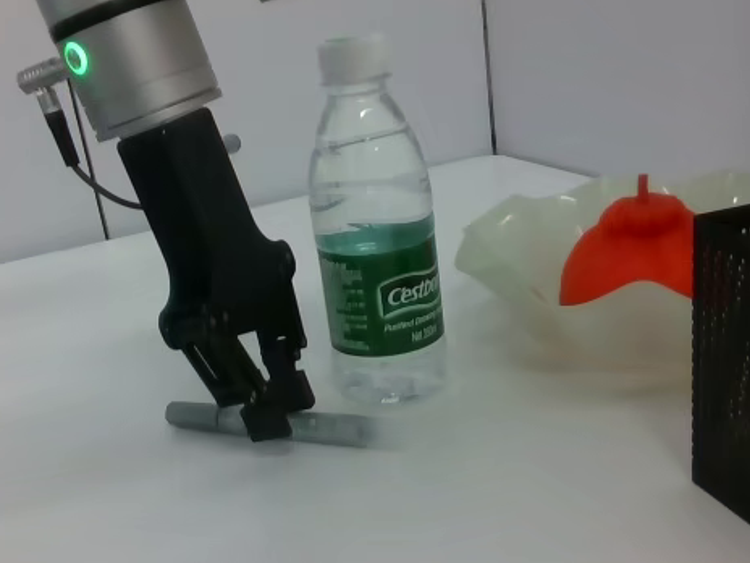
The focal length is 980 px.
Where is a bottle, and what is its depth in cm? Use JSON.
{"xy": [370, 182], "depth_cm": 45.5}
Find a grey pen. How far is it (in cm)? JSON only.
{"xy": [317, 429], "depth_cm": 46.6}
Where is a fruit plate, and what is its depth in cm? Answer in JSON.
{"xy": [514, 251], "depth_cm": 58.1}
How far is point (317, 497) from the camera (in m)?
0.422
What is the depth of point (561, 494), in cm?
39.8
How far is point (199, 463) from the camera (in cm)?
46.5
